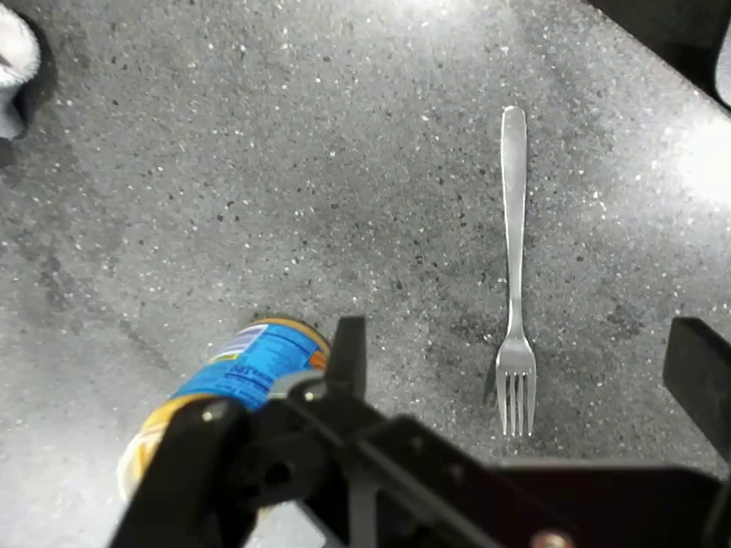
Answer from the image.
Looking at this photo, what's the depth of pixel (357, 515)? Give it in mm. 97
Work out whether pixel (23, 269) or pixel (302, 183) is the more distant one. pixel (23, 269)
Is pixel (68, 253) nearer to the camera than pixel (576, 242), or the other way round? pixel (576, 242)
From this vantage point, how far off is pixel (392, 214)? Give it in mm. 327
